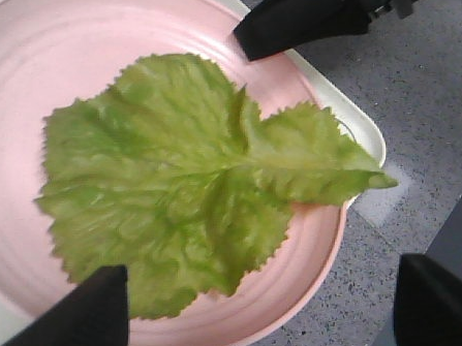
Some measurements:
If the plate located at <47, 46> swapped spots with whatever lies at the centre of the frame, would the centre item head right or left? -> left
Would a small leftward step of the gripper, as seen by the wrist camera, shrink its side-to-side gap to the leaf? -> yes
